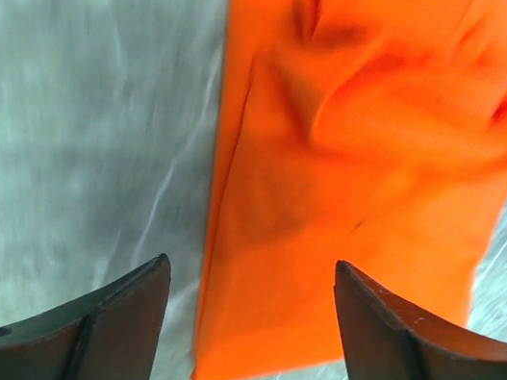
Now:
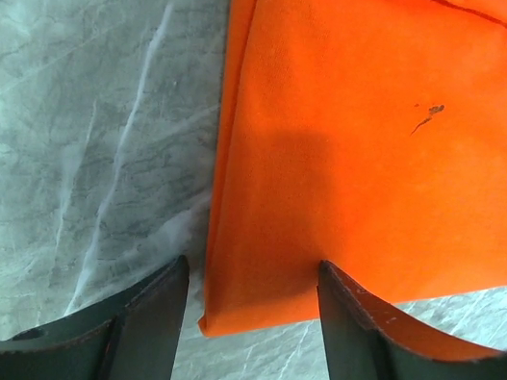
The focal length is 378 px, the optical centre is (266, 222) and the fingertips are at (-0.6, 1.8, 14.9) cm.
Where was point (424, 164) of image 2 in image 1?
[358, 254]
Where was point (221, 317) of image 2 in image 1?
[208, 370]
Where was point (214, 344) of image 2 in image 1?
out of view
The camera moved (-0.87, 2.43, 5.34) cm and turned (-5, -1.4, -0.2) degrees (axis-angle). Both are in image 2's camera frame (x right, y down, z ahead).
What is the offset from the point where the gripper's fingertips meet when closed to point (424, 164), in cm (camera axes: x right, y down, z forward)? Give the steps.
Match in image 1: (358, 254)
Lens distortion: small
With the camera's turn undone = (358, 254) rotated by (5, 1.4, 0.2) degrees = (367, 221)
Disparity in x = 367 − 424 = -57 px
Pixels from centre = 367 − 266 = 101 px
Depth = (focal length × move right − pixels from centre × move ahead) / disparity = (378 × (-0.87) − 101 × 5.34) / (-57) = (-328.86 − 539.34) / (-57) = -868.2 / (-57) = 15.2 cm
Right of the camera = (x − centre x) × depth / focal length = (424 − 266) × 15.2 / 378 = 6.4 cm
Down from the camera = (y − centre y) × depth / focal length = (164 − 222) × 15.2 / 378 = -2.3 cm
Offset = (right, down, depth) − fingertips = (6.4, -2.3, 15.2) − (-0.6, 1.8, 14.9) = (7.0, -4.1, 0.3) cm
Between the fingers? no
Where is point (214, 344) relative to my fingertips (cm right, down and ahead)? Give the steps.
Match in image 1: out of view, so can't triangulate
Estimated depth ≈ 18.4 cm
Right of the camera = (x − centre x) × depth / focal length = (214 − 266) × 18.4 / 378 = -2.5 cm
Down from the camera = (y − centre y) × depth / focal length = (344 − 222) × 18.4 / 378 = 5.9 cm
Offset = (right, down, depth) − fingertips = (-2.5, 5.9, 18.4) − (-0.6, 1.8, 14.9) = (-1.9, 4.1, 3.5) cm
Between the fingers? no
